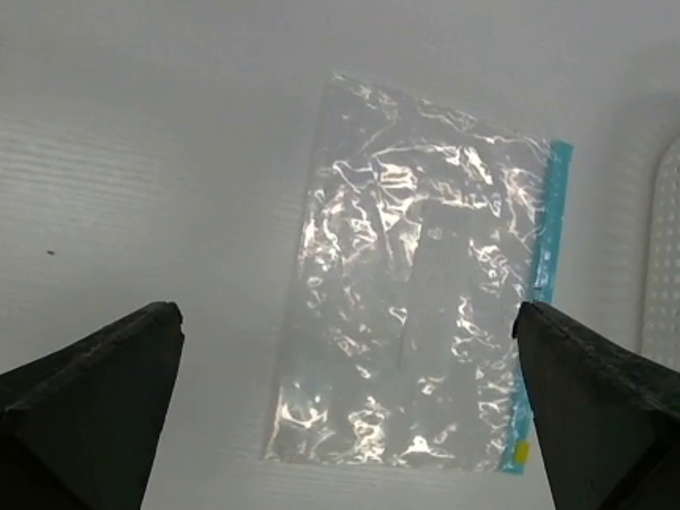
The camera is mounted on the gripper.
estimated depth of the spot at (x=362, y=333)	373 millimeters
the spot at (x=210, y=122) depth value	339 millimeters
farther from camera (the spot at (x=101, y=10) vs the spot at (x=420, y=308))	the spot at (x=420, y=308)
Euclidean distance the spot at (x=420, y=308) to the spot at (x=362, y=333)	42 millimeters
